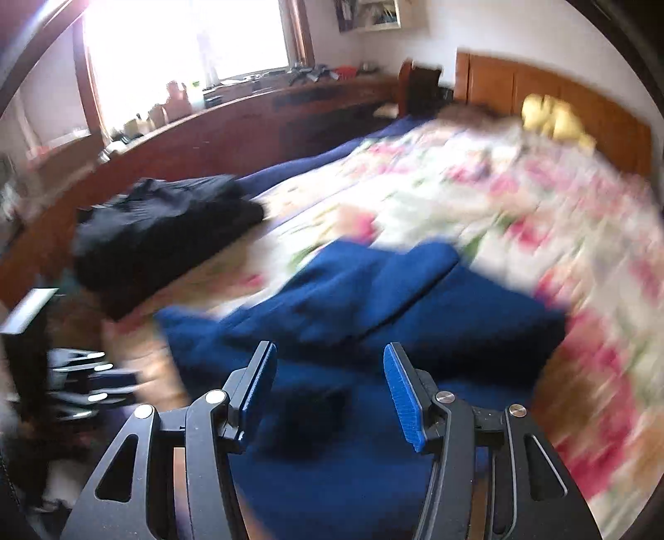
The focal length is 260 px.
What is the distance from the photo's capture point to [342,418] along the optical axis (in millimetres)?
198

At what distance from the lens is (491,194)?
0.48 metres

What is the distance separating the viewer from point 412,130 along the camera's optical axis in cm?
88.7

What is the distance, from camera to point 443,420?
6.6 cm

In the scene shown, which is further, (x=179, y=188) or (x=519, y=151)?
(x=519, y=151)

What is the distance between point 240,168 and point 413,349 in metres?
1.08

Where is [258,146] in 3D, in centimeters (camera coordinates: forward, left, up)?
(100.9, 32.7, 61.7)

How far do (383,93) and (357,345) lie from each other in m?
1.76

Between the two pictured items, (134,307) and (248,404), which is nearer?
(248,404)

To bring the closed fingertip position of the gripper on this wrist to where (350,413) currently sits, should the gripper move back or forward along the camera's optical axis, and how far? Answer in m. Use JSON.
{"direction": "forward", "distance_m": 0.071}

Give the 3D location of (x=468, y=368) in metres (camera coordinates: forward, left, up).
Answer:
(0.202, -0.125, -0.077)

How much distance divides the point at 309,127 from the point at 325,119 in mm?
125

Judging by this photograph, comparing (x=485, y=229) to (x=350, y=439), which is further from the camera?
(x=485, y=229)

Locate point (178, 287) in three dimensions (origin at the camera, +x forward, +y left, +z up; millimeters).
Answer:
(388, 263, -8)

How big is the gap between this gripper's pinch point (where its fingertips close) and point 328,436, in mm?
111

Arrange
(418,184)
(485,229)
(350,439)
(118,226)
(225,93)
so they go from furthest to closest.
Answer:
(225,93) > (418,184) > (485,229) > (118,226) > (350,439)

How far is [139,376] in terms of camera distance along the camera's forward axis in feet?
0.84

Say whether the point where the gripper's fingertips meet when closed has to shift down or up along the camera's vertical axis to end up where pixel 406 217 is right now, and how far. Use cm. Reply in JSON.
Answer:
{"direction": "up", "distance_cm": 15.7}

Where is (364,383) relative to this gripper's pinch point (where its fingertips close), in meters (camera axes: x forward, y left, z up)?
(0.088, -0.028, -0.053)

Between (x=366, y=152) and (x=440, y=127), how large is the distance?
1.692 ft

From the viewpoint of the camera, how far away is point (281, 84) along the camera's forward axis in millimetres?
1167

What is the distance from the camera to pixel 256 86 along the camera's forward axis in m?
1.10

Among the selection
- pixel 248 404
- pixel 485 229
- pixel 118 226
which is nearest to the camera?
pixel 248 404

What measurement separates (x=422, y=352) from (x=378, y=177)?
1.712 ft

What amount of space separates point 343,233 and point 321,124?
3.499ft

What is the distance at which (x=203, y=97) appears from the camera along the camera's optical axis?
0.97 meters

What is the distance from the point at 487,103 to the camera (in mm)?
1031
